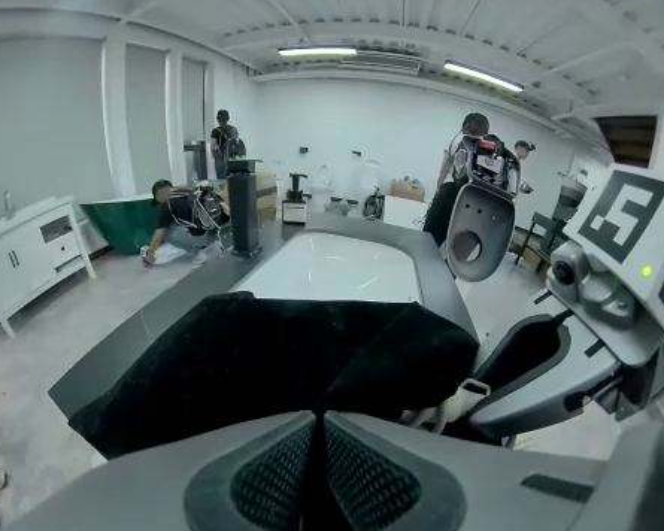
**Which one's nearer, the surface at <342, 260> or the surface at <163, 330>?**
surface at <163, 330>

**depth check: the surface at <373, 445> vs the surface at <160, 239>, which is farther**
surface at <160, 239>

**In this image, which is closer: the surface at <127, 160> or the surface at <500, 327>?**
surface at <500, 327>

**Find the depth of the surface at <433, 297>. Use m.**
0.383

**Please compute the straight-line distance between the surface at <433, 297> and the surface at <373, 445>. Use m.**
0.358

